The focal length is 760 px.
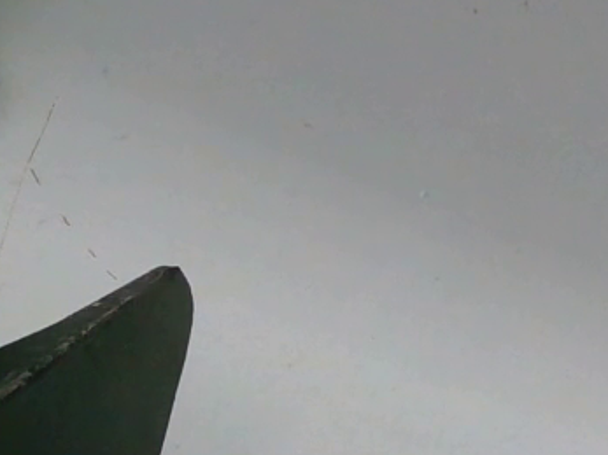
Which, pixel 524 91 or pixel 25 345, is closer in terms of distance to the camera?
pixel 25 345

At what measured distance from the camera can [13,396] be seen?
0.09 metres

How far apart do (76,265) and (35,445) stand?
214 millimetres

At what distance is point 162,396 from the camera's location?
0.463 feet

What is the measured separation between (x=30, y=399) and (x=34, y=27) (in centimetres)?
20.9

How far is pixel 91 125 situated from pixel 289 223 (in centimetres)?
8.1

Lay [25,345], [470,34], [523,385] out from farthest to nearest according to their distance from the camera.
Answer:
[523,385]
[470,34]
[25,345]

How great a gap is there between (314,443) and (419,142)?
0.456 feet

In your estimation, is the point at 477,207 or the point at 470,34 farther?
the point at 477,207

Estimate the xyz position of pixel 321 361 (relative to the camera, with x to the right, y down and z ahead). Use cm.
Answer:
(0.9, 5.6, 32.0)

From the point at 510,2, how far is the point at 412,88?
5.0 cm

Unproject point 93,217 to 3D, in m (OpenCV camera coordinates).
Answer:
(-0.077, -0.004, 0.297)

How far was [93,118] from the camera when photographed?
0.933ft

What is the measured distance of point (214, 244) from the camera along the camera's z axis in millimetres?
302

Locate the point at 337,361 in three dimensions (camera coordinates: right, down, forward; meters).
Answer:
(0.015, 0.056, 0.321)

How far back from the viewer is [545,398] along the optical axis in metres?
0.33

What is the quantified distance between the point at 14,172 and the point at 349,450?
0.582 feet

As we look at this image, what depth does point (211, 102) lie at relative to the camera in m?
0.28

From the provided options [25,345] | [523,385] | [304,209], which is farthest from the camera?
[523,385]

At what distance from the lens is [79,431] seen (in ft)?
0.35

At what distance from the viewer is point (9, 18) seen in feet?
0.89

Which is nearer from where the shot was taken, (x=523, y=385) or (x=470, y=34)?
(x=470, y=34)

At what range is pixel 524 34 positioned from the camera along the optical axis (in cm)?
27.9
